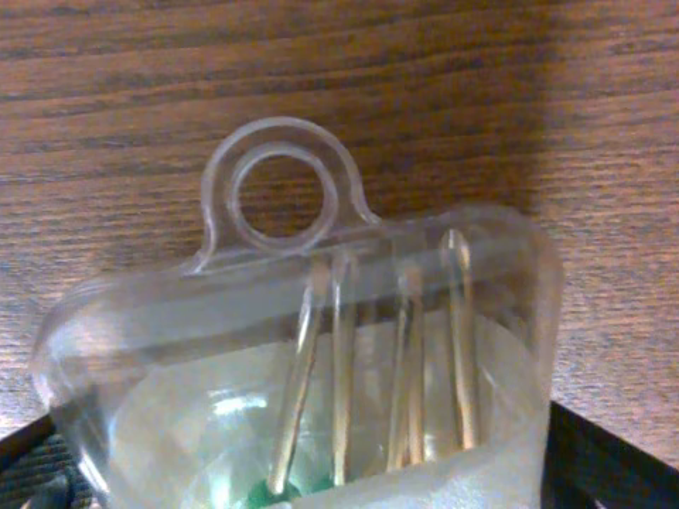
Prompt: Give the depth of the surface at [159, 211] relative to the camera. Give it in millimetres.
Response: approximately 83 mm

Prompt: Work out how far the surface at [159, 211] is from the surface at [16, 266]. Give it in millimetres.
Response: approximately 31 mm

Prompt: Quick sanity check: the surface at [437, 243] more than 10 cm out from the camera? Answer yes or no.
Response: no

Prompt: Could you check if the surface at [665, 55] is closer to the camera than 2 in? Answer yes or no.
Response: no

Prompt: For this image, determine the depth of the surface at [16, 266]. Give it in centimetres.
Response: approximately 8.4 cm

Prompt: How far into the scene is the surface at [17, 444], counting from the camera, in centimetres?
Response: approximately 6.8 cm

